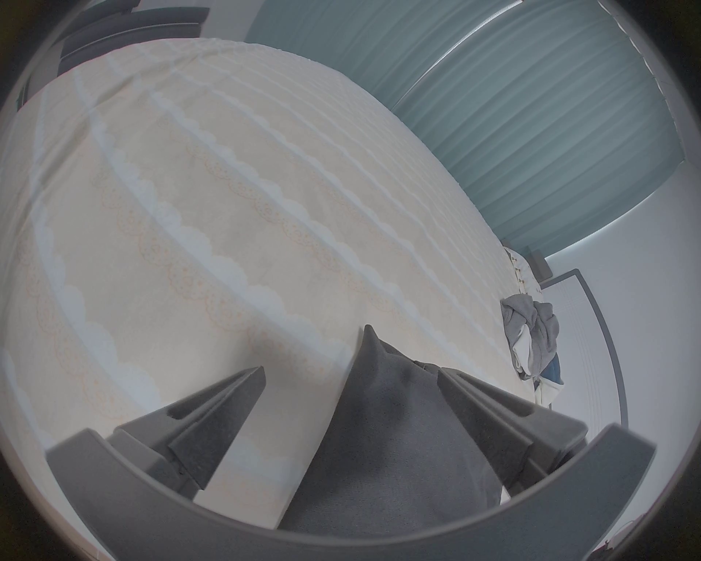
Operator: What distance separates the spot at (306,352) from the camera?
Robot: 10.8 cm.
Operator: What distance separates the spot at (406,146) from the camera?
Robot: 51.5 cm.
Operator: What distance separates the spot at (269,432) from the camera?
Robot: 7.7 cm.
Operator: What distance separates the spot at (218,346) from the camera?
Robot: 8.2 cm.
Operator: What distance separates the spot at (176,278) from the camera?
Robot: 8.0 cm.
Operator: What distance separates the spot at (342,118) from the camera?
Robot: 30.7 cm.
